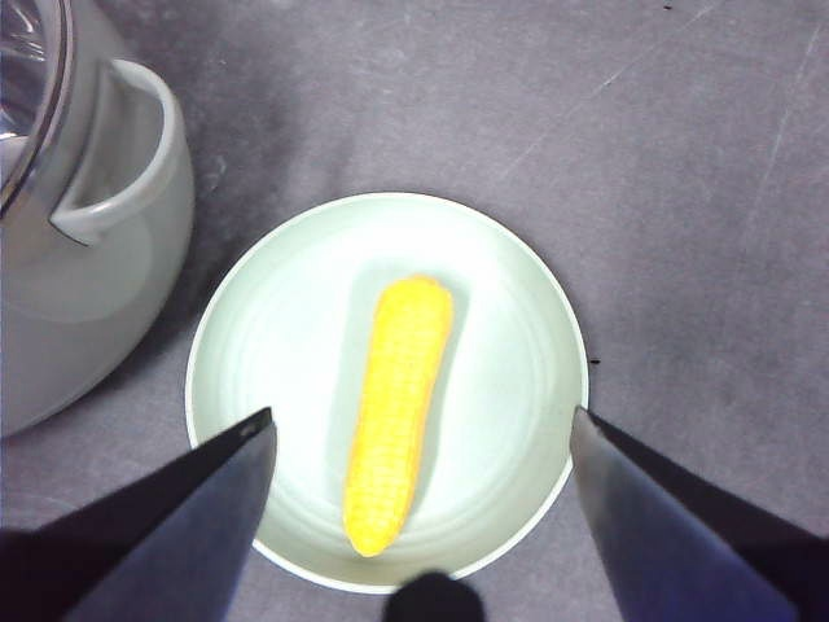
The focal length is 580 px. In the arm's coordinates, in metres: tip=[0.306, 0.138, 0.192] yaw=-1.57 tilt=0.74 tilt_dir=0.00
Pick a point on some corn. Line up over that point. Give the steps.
Corn: pixel (395, 403)
Where the gripper would land: (420, 478)
Offset right in the picture ~ -0.012 m
Offset up in the picture ~ 0.032 m
Picture right, in the arm's axes = (cos(yaw), sin(yaw)) = (cos(-1.57), sin(-1.57)) = (0.001, -1.000)
Picture up, in the arm's axes = (-sin(yaw), cos(yaw)) = (1.000, 0.001)
Move = offset right * picture right + offset up * picture up = -0.012 * (0.001, -1.000) + 0.032 * (1.000, 0.001) = (0.032, 0.012) m
New position = tip + move = (0.306, 0.138) + (0.032, 0.012) = (0.338, 0.150) m
Length of the move = sqrt(0.032**2 + 0.012**2) = 0.034 m
Already lined up (within 0.02 m)? 0.034 >= 0.02, so no
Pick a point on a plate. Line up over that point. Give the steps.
Plate: pixel (518, 336)
Where the gripper would land: (420, 478)
Offset right in the picture ~ 0.053 m
Offset up in the picture ~ 0.077 m
Picture right, in the arm's axes = (cos(yaw), sin(yaw)) = (cos(-1.57), sin(-1.57)) = (0.001, -1.000)
Picture up, in the arm's axes = (-sin(yaw), cos(yaw)) = (1.000, 0.001)
Move = offset right * picture right + offset up * picture up = 0.053 * (0.001, -1.000) + 0.077 * (1.000, 0.001) = (0.077, -0.053) m
New position = tip + move = (0.306, 0.138) + (0.077, -0.053) = (0.383, 0.085) m
Length of the move = sqrt(0.077**2 + (-0.053)**2) = 0.093 m
Already lined up (within 0.02 m)? 0.093 >= 0.02, so no
